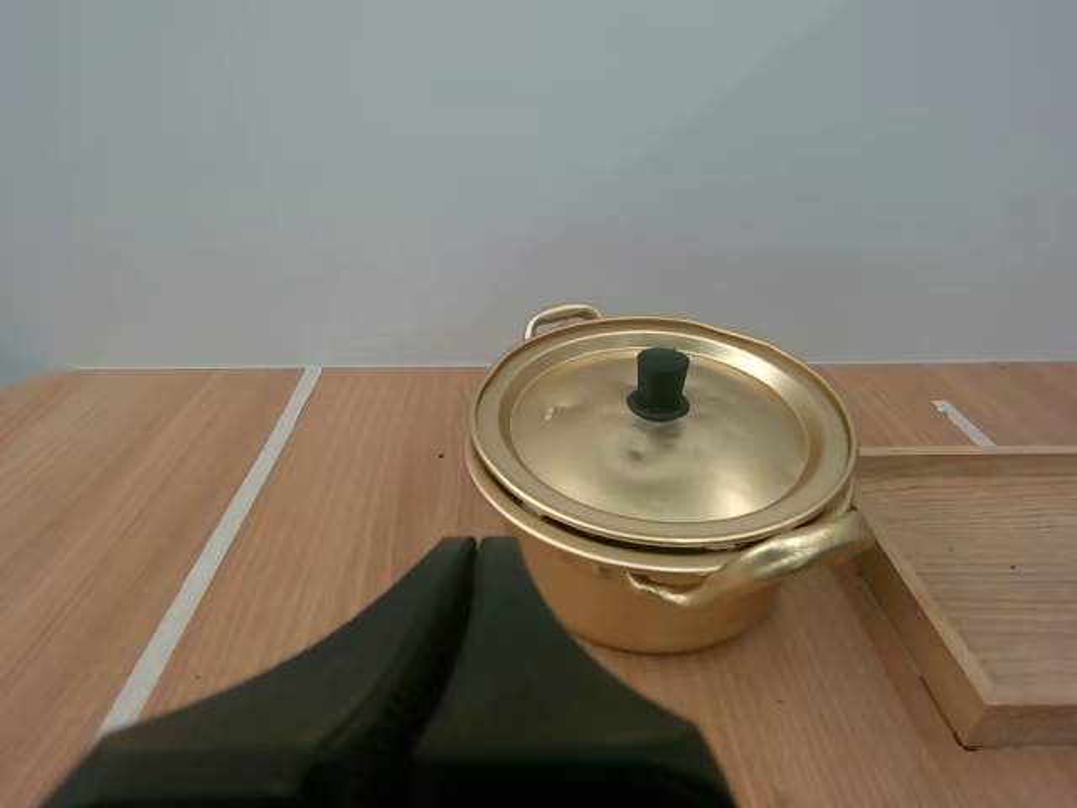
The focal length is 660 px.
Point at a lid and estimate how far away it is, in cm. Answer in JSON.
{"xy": [645, 430], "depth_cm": 28.1}
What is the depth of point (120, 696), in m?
0.255
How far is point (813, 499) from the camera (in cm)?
24.7
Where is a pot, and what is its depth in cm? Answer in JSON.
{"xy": [670, 458], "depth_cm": 26.7}
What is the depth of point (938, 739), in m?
0.241
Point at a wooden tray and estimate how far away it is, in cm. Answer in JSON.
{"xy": [970, 571], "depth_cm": 30.4}
